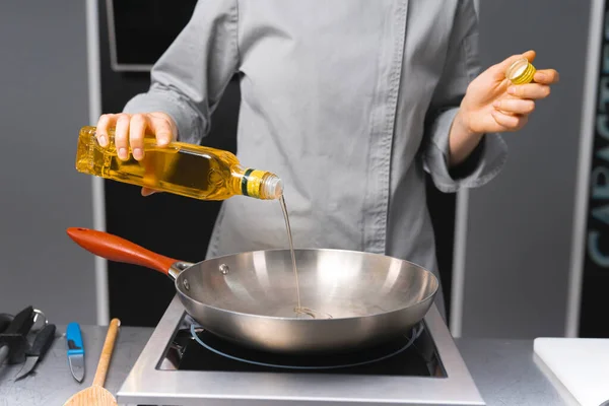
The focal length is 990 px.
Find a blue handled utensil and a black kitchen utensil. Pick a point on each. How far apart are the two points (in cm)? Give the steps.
Blue handled utensil: at (75, 351), depth ≈ 119.3 cm
Black kitchen utensil: at (38, 349), depth ≈ 120.2 cm
Offset in the image plane ≈ 4.8 cm
Depth offset = 120.2 - 119.3 = 0.9 cm
Total distance = √(offset in the image plane² + depth offset²) = √(4.8² + 0.9²) = 4.9 cm
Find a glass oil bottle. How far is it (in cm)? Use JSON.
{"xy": [176, 168], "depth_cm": 123.2}
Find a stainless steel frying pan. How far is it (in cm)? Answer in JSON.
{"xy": [271, 292], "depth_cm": 116.8}
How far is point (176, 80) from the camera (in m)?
1.459
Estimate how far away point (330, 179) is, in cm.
142.9
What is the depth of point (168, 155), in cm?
122.5
